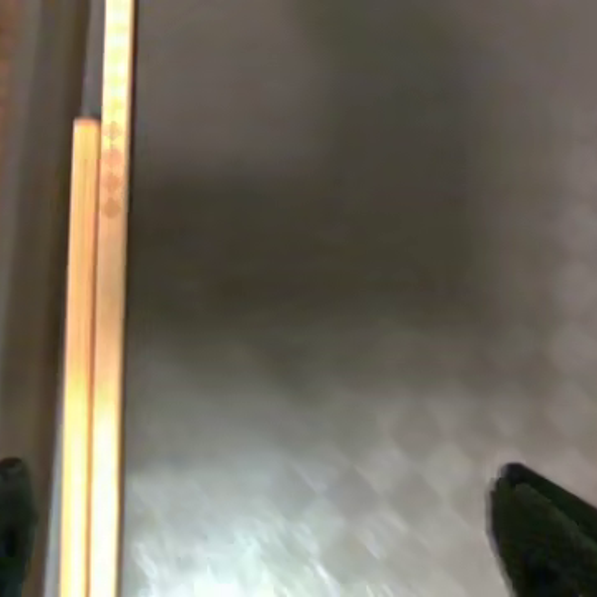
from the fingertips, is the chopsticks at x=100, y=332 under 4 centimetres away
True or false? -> false
